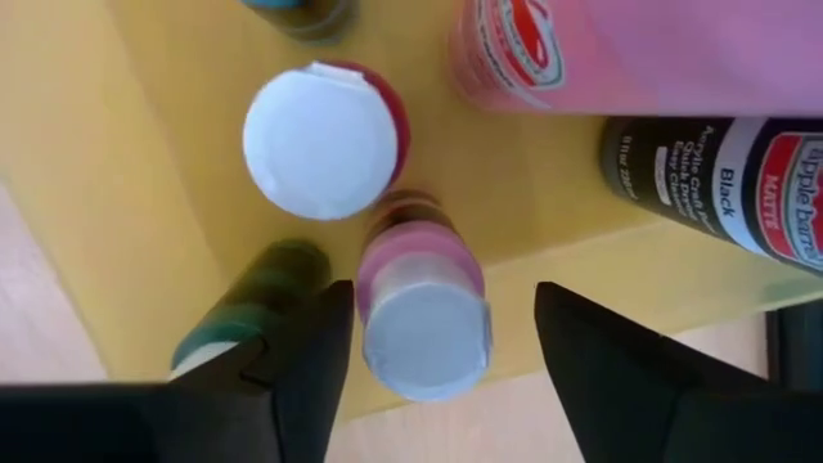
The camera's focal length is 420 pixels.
(1) Pulled directly away from the camera, would the small pink bottle at x=425, y=320 lead the way ahead of the green bottle at x=251, y=309?
A) no
B) yes
Solution: A)
(2) If this photo were flipped top-to-bottom, on which side would the translucent yellow tray at x=156, y=193 appear, left or right?
A) left
B) right
Solution: A)
(3) If a box is put right beside the green bottle at x=251, y=309 on its left-hand side in the picture, is it horizontally closer to the small pink bottle at x=425, y=320 than the green bottle at x=251, y=309 is?
A) yes
B) no
Solution: B)
(4) Right or left: which direction should I push the translucent yellow tray at x=156, y=193 to widen its gap from the photo's centre line?
A) right
B) left
Solution: B)
(5) Going by the picture, should the green bottle at x=251, y=309 be shifted left or right to make it more off-centre?
A) right
B) left
Solution: B)
